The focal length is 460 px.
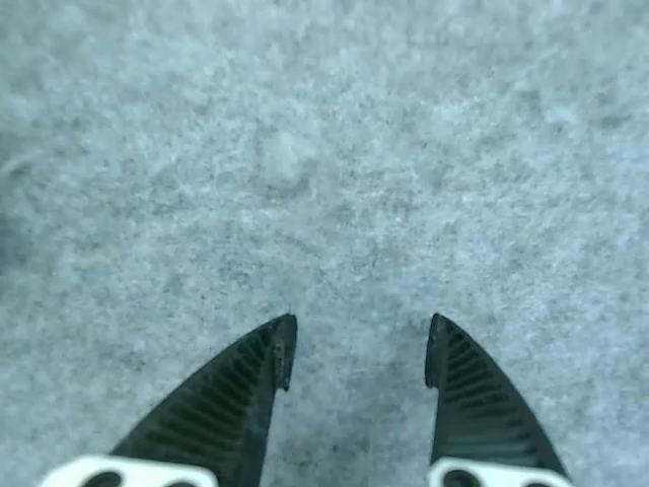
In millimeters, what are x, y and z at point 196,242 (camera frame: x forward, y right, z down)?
(117, -36, 0)

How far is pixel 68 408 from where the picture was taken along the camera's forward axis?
12.8 centimetres

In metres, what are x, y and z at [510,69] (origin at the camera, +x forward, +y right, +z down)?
(0.110, 0.042, -0.042)

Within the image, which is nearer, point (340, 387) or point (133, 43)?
point (133, 43)

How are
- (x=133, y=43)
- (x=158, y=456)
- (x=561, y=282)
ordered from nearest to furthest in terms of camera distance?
(x=158, y=456), (x=133, y=43), (x=561, y=282)

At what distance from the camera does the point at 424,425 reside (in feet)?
0.445

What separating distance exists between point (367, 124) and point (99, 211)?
0.229 ft

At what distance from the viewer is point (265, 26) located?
4.13 inches

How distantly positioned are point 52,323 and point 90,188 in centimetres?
3.9

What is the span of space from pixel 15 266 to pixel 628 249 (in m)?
0.161

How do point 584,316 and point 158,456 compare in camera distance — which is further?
point 584,316

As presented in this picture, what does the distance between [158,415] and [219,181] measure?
56 mm

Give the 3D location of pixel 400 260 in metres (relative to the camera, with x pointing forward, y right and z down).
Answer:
(0.121, 0.017, 0.004)

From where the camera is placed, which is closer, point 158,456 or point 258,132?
point 158,456

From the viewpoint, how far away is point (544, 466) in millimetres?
78

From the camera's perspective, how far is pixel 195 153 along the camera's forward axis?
0.365 feet

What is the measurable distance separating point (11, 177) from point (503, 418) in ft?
0.405

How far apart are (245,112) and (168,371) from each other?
0.073 metres

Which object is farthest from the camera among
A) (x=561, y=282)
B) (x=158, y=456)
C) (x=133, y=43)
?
(x=561, y=282)

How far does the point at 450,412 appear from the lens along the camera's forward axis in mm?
89

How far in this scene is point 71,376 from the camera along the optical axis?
0.413ft

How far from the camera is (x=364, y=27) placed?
0.106 meters

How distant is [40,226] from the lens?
0.375ft
